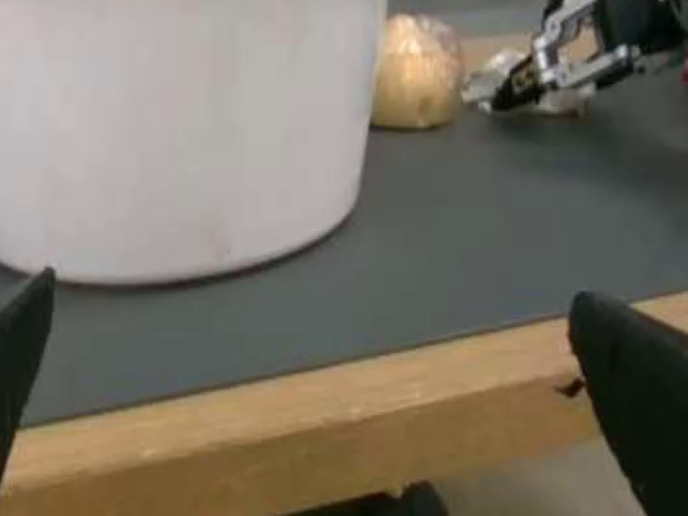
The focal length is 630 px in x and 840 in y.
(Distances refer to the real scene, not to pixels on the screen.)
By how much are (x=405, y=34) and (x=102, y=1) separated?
274mm

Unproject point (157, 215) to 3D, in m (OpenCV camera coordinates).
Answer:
(-0.068, -0.012, 0.222)

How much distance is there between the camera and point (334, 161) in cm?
25.9

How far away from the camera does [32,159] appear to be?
0.21 m

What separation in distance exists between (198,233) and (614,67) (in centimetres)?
29.5

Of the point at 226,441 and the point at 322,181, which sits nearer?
the point at 226,441

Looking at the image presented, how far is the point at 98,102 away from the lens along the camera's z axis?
0.20m

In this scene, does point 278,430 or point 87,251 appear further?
point 87,251

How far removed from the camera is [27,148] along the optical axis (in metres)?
0.21

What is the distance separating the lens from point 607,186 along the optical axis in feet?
1.12

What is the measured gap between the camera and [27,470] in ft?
0.52

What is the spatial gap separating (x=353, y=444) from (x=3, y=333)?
112mm

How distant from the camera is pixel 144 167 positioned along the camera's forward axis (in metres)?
0.21

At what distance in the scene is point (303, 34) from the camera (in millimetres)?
220

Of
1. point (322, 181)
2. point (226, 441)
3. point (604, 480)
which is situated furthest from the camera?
point (604, 480)

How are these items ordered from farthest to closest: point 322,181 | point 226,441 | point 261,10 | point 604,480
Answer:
point 604,480, point 322,181, point 261,10, point 226,441

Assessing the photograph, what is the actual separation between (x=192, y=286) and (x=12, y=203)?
0.240 ft

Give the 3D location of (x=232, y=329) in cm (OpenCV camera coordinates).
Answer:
(-3.9, 1.8, 21.4)

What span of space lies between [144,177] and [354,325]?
8.3 cm

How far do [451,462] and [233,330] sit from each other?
79mm

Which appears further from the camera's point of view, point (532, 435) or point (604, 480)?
point (604, 480)

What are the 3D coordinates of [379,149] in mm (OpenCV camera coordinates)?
(21, -50, 399)

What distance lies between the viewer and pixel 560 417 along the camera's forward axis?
21.1 centimetres
